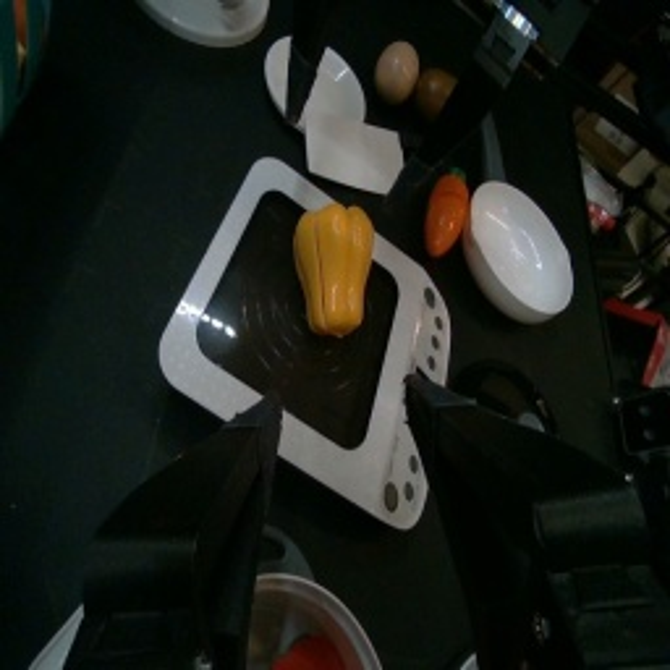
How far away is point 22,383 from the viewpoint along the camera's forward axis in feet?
0.73

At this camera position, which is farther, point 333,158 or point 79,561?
point 333,158

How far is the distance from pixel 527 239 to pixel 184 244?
1.005 ft

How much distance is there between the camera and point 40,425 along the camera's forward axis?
22.0 cm

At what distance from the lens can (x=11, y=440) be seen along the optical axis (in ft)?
0.70

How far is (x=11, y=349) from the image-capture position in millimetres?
227

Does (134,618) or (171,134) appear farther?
(171,134)

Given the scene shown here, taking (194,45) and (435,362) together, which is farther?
(194,45)

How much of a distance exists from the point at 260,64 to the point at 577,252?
0.35m

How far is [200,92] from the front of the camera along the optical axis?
327mm

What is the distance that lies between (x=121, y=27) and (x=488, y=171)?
1.068 feet

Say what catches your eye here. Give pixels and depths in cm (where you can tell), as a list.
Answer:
- knob panel (427, 328): 29.2 cm
- stove (236, 234): 26.1 cm
- squash (336, 270)
- bowl (519, 249): 38.8 cm

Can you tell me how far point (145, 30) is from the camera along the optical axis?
12.78 inches

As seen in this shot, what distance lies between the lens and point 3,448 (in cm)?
21.1

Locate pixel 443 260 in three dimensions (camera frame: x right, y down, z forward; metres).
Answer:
(0.093, -0.051, 0.357)

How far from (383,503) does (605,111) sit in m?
0.55

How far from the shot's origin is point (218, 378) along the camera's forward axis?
228mm

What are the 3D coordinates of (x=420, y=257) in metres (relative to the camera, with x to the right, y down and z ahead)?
(0.070, -0.051, 0.348)
